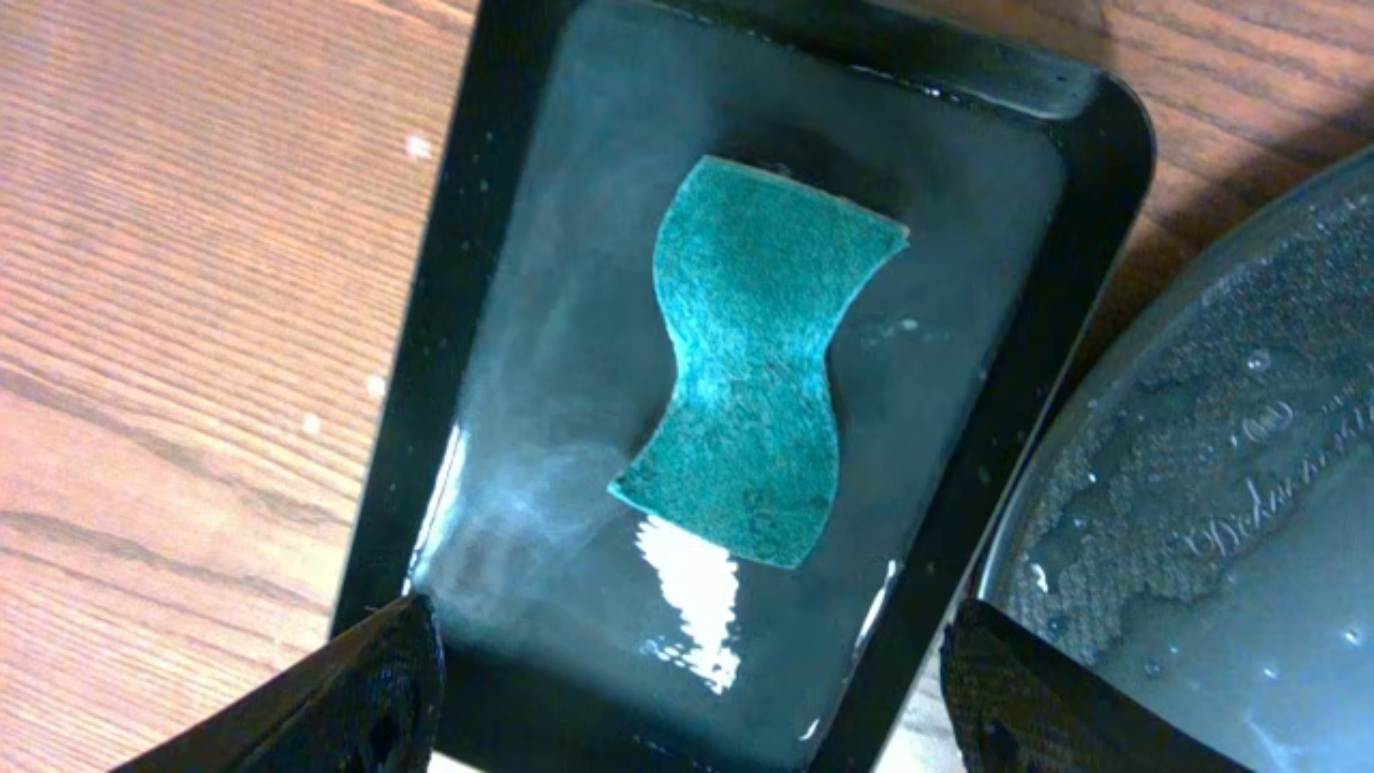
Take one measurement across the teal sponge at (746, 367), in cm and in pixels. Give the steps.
Real size ≈ 11.2 cm
Edge pixels: (700, 533), (797, 184)
Size in pixels = √((797 - 700)² + (533 - 184)²) = 362 px
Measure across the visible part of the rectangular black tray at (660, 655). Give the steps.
Real size ≈ 19.3 cm
Edge pixels: (407, 321), (1014, 468)
Size in pixels = √((1014 - 407)² + (468 - 321)²) = 625 px
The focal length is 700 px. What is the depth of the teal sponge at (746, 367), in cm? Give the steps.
Distance from the camera = focal length · real size / size in pixels = 700 · 11.2 / 362 = 21.7 cm
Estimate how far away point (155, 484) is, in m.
0.29
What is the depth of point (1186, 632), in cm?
23.6
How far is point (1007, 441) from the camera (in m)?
0.21
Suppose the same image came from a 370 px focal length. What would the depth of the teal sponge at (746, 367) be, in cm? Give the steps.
Distance from the camera = focal length · real size / size in pixels = 370 · 11.2 / 362 = 11.4 cm
